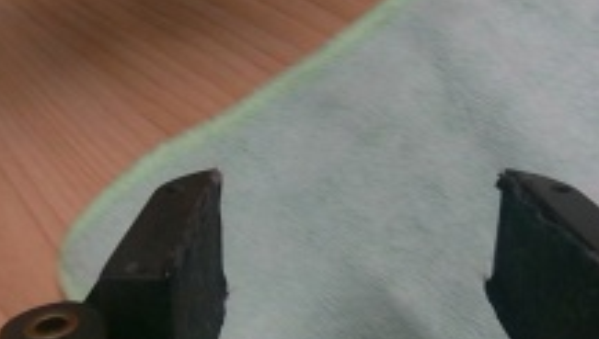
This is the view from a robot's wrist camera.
greater camera distance (point (252, 329), point (285, 67)) = point (285, 67)
deeper object, point (208, 89) vs point (213, 188) = point (208, 89)
range point (227, 50) to point (252, 329) (centimetres) = 10.4
depth at point (28, 128) (centimetres) = 19.1
distance point (208, 89) to point (28, 128) (centimetres) = 5.8
real distance point (213, 188) to point (200, 92) (centimetres) = 10.4
